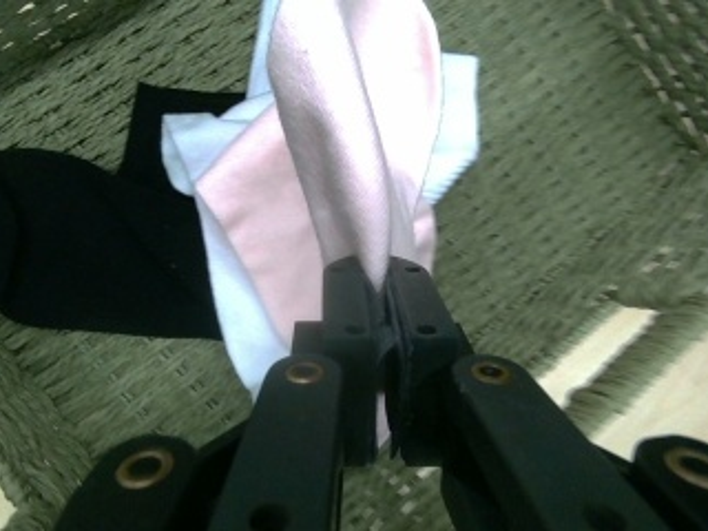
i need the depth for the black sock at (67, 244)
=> 21 cm
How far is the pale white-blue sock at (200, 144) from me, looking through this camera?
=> 20 cm
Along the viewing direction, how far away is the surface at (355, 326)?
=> 8 cm
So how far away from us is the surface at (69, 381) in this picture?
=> 22 cm
